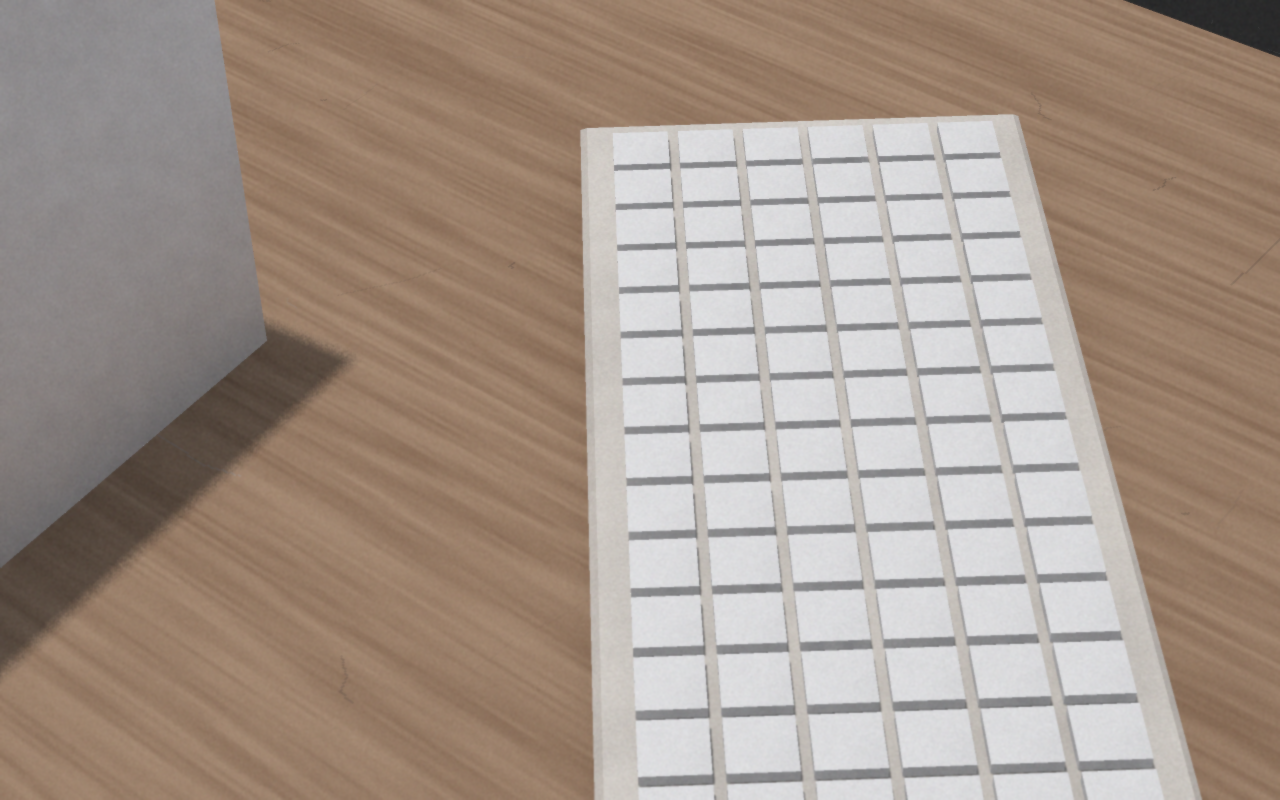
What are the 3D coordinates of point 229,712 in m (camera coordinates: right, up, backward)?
(-0.095, -0.072, -0.553)

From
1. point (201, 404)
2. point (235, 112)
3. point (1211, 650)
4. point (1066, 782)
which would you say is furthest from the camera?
point (235, 112)

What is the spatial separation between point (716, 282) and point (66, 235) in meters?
0.174

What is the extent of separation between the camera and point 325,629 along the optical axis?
0.573 metres

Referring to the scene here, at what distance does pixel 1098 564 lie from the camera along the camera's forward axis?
56.1 cm

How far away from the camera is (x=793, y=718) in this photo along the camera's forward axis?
526 millimetres

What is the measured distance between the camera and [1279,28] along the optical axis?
2.328 metres

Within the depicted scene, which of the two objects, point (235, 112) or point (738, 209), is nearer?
point (738, 209)

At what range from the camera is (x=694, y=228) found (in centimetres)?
66.3

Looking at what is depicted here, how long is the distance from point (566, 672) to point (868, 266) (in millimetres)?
155

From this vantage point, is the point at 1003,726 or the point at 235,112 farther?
the point at 235,112

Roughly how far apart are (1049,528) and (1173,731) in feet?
0.212

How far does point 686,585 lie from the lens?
55.8 centimetres

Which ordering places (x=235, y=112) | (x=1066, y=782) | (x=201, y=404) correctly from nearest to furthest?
1. (x=1066, y=782)
2. (x=201, y=404)
3. (x=235, y=112)

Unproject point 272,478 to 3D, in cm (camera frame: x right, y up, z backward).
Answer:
(-9.4, -2.0, -61.4)

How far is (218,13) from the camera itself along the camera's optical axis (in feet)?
2.579

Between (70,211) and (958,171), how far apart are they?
25.4 centimetres

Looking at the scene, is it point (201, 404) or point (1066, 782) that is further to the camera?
point (201, 404)

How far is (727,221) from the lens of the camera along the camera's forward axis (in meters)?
0.666

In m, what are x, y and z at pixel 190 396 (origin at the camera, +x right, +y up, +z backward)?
(-0.119, 0.001, -0.635)

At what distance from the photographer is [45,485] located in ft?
1.951

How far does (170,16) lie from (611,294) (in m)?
0.142

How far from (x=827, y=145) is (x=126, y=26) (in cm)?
21.9
